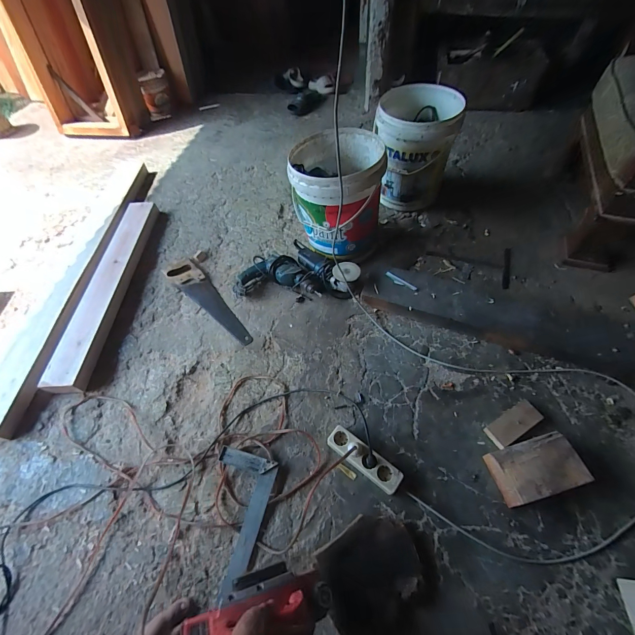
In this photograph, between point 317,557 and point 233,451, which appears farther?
point 233,451

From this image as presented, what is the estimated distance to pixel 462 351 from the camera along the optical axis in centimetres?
99.8

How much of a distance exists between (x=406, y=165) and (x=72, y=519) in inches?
59.14

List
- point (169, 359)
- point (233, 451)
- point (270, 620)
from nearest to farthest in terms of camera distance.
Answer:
point (270, 620)
point (233, 451)
point (169, 359)

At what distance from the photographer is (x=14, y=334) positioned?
1.18 m

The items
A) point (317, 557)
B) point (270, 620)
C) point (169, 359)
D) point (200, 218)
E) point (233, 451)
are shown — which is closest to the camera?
point (270, 620)

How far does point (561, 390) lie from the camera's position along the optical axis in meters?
0.90

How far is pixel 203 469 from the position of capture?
0.86 m

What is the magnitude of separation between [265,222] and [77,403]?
37.21 inches

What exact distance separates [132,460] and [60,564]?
251mm

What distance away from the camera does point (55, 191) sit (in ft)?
5.36

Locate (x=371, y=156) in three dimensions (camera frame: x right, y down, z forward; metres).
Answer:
(0.188, -0.561, 1.123)

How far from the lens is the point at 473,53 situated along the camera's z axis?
67.36 inches

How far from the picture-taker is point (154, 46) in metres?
1.81

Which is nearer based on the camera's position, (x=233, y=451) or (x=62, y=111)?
(x=233, y=451)

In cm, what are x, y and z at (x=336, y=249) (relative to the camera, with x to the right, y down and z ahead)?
(6.6, -24.1, 114.9)

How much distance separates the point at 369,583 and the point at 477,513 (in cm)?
29.2

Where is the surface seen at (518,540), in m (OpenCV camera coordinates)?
(0.450, 0.501, 0.723)

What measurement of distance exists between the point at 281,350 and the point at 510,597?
0.80 m

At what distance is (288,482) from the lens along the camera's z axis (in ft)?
2.71

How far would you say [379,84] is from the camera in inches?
70.25

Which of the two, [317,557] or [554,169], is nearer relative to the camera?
[317,557]

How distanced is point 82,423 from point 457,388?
1110 mm
